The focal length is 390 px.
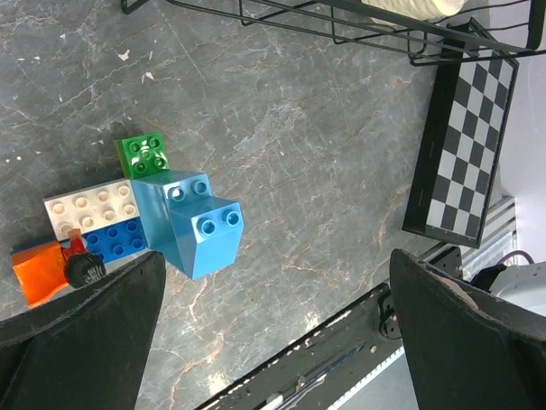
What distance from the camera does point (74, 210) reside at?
0.297m

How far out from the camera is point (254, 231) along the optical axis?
42.6cm

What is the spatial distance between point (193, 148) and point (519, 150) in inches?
24.83

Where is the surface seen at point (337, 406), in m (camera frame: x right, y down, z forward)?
(0.090, 0.278, 0.531)

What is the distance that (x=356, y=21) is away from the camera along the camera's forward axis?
1.530 ft

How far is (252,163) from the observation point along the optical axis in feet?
1.358

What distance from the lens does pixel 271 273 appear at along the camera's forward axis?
445 millimetres

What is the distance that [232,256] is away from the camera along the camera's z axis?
256 mm

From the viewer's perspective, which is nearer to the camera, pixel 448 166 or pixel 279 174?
pixel 279 174

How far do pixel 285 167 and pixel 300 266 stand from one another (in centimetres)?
12.1

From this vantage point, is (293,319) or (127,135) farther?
(293,319)

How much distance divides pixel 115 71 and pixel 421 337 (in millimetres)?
317

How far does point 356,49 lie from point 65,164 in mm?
354

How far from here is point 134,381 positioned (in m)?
0.118

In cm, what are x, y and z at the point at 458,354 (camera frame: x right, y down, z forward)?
(4.4, 3.5, 9.0)

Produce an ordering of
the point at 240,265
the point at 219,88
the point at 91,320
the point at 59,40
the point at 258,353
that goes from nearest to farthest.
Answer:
the point at 91,320 → the point at 59,40 → the point at 219,88 → the point at 240,265 → the point at 258,353

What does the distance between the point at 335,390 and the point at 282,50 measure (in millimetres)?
436

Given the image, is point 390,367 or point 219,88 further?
point 390,367

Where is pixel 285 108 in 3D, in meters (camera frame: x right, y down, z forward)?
(0.014, -0.106, 0.430)

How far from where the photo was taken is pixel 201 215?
8.75 inches

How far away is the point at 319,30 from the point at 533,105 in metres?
0.457

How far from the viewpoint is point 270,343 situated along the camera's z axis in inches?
17.92

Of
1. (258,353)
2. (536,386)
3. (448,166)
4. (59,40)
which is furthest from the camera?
(448,166)
